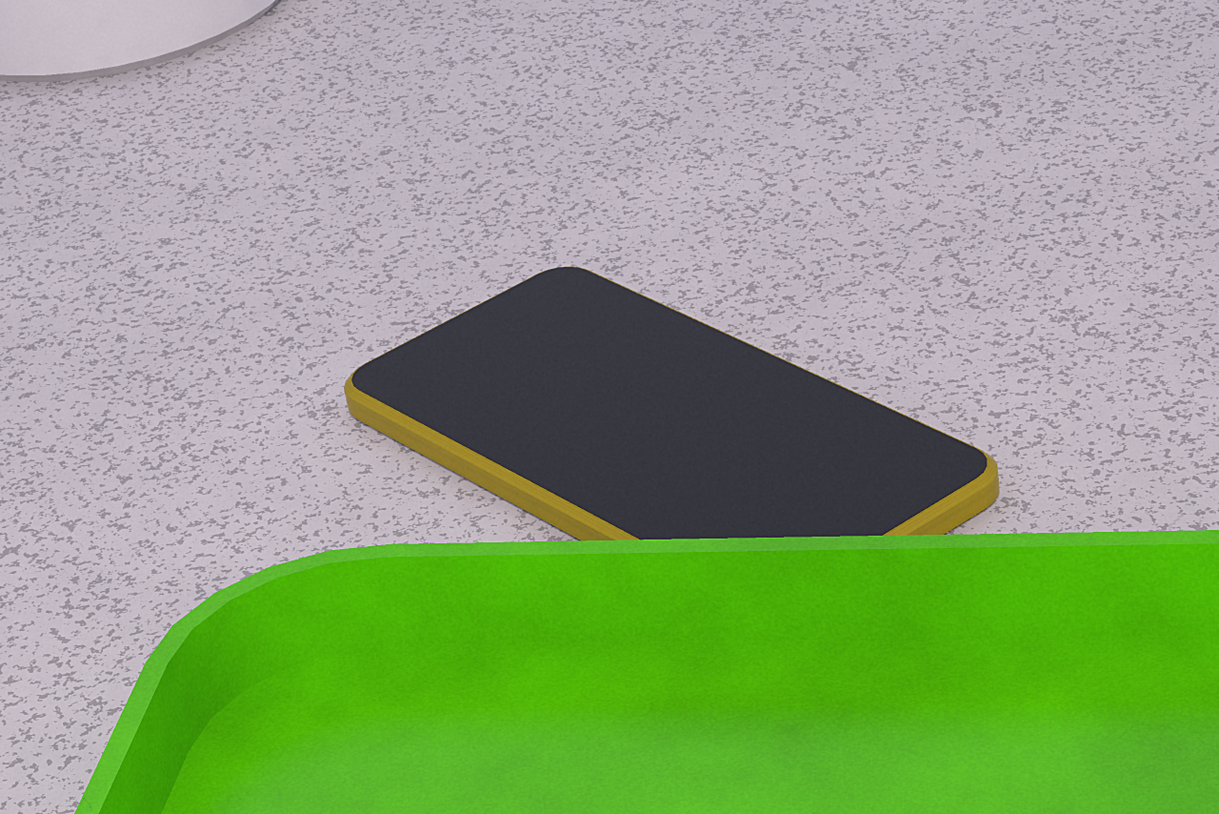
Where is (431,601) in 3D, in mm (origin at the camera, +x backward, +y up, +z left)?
(-708, -38, 35)

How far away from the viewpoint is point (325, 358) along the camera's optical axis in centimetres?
82.4

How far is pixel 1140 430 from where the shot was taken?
752 mm

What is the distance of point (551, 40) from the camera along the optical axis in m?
0.96

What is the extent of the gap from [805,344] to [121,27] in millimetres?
256

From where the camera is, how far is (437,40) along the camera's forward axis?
0.97 m

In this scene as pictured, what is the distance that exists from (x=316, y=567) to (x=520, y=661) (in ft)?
0.14

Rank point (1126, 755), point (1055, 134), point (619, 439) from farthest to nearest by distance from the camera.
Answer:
point (1055, 134) > point (619, 439) > point (1126, 755)

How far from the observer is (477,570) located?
0.70m

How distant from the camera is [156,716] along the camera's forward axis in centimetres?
67.5

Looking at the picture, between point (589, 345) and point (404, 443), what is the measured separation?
4.8cm

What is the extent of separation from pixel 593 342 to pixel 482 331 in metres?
0.03

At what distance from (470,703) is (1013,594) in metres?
0.11

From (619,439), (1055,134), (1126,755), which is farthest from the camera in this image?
(1055,134)

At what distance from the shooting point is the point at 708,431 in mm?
759

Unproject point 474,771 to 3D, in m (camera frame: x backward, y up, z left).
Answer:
(-0.675, -0.069, 0.025)

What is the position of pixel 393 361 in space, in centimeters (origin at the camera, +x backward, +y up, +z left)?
(-80.2, 1.0, 4.8)

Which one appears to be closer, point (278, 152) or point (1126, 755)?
point (1126, 755)

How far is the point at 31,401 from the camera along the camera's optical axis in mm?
825

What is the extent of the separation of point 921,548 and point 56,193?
0.32m

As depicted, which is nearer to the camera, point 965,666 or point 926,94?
point 965,666

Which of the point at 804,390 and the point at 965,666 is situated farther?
the point at 804,390

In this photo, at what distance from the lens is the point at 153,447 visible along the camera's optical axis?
0.80 meters
